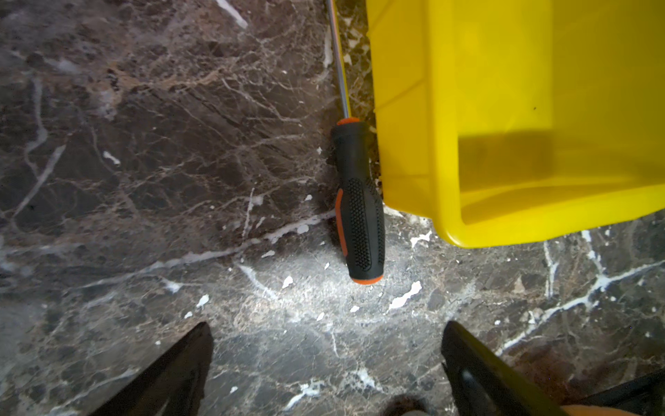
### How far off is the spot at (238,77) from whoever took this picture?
It's roughly 14.3 centimetres from the lens.

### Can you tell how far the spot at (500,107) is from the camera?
The spot at (500,107) sits about 18.5 centimetres away.

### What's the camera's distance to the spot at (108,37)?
Maybe 12.7 centimetres.

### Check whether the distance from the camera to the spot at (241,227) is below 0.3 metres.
Yes

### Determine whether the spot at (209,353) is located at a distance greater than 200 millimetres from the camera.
No

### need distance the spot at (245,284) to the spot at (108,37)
The distance is about 15.2 centimetres.

